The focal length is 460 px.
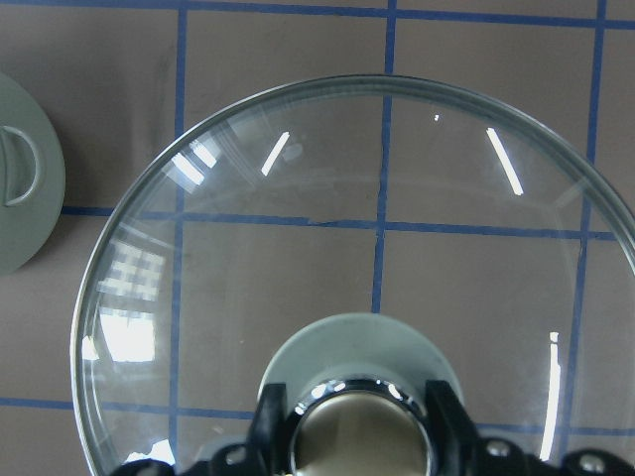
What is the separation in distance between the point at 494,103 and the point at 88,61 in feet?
1.660

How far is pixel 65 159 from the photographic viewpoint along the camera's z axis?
20.97 inches

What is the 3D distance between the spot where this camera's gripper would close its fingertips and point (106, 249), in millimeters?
119

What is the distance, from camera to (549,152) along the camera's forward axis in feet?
0.573

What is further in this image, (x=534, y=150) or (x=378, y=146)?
(x=378, y=146)

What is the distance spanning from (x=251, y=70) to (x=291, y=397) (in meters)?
0.454

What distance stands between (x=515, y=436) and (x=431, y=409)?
0.481m

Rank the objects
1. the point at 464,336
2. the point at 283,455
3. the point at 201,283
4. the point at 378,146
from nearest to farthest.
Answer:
the point at 283,455, the point at 201,283, the point at 378,146, the point at 464,336

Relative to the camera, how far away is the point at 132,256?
20.2 centimetres

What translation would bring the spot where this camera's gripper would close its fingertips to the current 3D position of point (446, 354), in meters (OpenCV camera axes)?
(0.135, 0.082, 0.383)

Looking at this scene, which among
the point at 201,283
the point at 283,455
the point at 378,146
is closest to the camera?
the point at 283,455

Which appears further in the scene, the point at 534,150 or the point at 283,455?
the point at 534,150

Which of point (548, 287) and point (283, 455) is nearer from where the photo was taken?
point (283, 455)

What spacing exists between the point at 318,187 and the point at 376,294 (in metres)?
0.143

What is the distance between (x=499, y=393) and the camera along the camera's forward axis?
0.543 meters

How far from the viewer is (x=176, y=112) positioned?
52.7 cm

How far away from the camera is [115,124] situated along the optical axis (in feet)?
1.736

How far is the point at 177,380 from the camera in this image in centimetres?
49.7

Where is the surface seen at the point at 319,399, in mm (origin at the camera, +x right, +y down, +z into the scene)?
(-1, 47, 130)

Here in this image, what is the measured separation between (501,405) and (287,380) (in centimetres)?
47.9

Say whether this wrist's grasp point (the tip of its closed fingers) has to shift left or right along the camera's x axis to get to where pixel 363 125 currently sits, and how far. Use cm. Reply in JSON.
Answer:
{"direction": "right", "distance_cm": 3.3}

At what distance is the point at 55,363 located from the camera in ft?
1.818

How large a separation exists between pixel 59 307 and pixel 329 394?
52.8 cm

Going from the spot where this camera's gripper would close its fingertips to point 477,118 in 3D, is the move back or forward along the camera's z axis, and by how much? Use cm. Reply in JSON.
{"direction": "forward", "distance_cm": 2.0}

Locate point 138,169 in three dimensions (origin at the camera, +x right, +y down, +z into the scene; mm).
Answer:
(-216, -77, 534)

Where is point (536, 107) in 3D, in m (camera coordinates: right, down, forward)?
(0.242, -0.145, 0.521)

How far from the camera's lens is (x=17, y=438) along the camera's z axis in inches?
22.15
